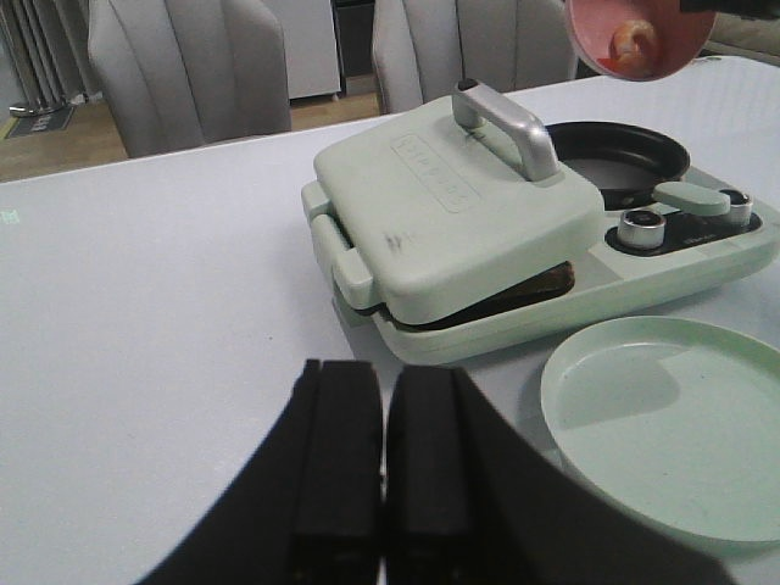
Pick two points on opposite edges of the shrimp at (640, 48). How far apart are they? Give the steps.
Actual size ≈ 4.2 cm
Opposite edges: (612, 48), (658, 48)
Size in pixels = 658 - 612 = 46 px
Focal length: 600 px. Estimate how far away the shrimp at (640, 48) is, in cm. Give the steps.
Distance = focal length × actual size / size in pixels = 600 × 4.2 / 46 = 54.8 cm
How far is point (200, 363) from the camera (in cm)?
47.9
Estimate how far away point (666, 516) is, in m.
0.336
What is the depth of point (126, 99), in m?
1.458
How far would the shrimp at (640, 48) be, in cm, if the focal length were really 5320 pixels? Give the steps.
Distance = focal length × actual size / size in pixels = 5320 × 4.2 / 46 = 485.7 cm
